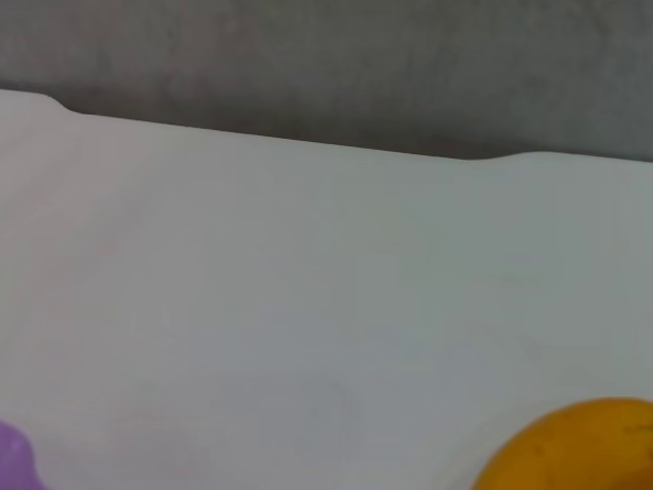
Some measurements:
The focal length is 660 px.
1. Report the point-to-point distance between the point at (316, 227) and the point at (45, 74). Use centimetres. Tell me briefly.
Around 30.6 centimetres, point to point.
2. What is the depth value of the point at (597, 93)? Use centimetres. Tell me briefly.
I'd estimate 43.0 centimetres.
3. hey which is further back, the point at (45, 74) or the point at (49, 340)
Tell me briefly.
Probably the point at (45, 74).
4. Is the point at (585, 378) in front of the point at (316, 227), as seen from the camera? (Y/N)
Y
5. Depth to the point at (557, 372), please. Use centimetres. Tell me briefly.
It's 31.6 centimetres away.
